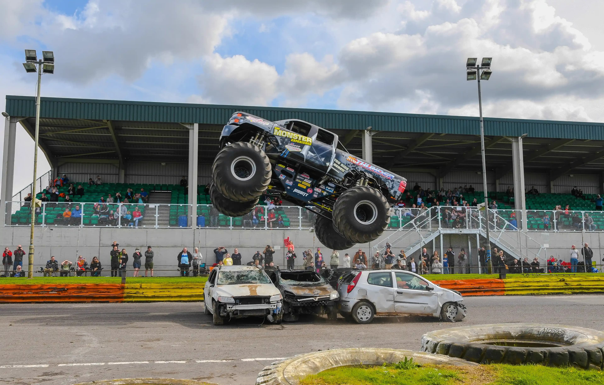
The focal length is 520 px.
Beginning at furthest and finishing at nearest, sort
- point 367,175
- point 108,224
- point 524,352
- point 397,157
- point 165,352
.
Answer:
point 397,157
point 108,224
point 367,175
point 165,352
point 524,352

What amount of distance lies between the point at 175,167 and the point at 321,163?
94.2 feet

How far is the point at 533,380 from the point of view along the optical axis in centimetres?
468

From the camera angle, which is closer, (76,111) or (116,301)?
(116,301)

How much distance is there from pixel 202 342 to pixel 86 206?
55.1ft

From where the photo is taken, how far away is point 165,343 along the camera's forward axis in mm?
10148

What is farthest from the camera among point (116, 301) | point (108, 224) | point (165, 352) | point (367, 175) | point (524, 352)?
point (108, 224)

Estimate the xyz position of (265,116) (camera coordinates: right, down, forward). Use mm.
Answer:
(-2108, -4389, 30250)

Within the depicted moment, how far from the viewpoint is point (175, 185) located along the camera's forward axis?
1511 inches

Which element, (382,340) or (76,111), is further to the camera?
(76,111)

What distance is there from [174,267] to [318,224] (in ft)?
34.1

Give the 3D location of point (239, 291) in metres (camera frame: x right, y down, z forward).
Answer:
(-1.56, 2.45, 13.02)

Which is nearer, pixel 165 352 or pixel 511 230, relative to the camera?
pixel 165 352

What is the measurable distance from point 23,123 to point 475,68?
79.5ft

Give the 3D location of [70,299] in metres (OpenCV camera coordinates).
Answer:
(-8.07, 3.74, 18.27)

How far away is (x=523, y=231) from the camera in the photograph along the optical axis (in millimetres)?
27859

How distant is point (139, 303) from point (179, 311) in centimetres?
320

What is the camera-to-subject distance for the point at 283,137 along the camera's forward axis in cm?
1364

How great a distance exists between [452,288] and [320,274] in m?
7.31

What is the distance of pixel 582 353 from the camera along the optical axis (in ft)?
17.1

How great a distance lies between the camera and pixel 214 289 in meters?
13.3

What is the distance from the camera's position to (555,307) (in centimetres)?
1631

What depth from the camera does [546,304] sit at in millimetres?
17531
